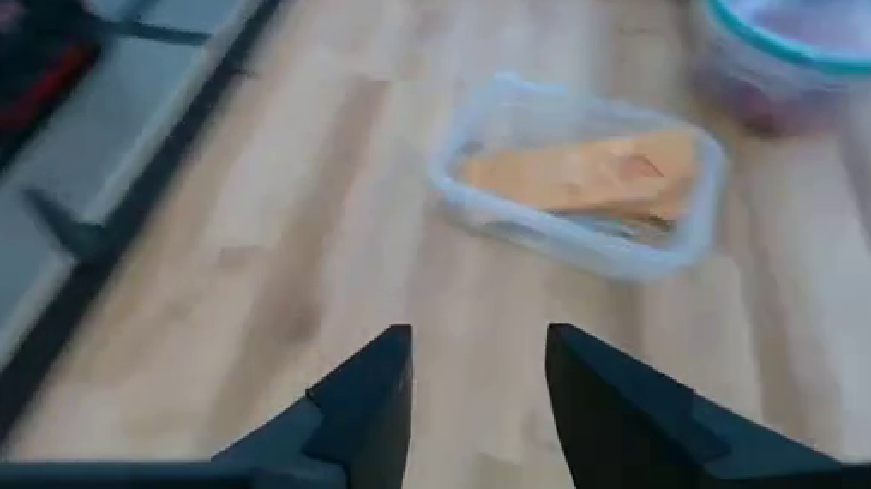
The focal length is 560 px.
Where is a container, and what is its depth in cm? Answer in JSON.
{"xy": [520, 115], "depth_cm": 45.1}
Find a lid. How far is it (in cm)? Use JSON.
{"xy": [820, 9], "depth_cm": 42.9}
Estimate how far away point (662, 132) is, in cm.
38.0
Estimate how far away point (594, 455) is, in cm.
8.4
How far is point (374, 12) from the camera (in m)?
0.541
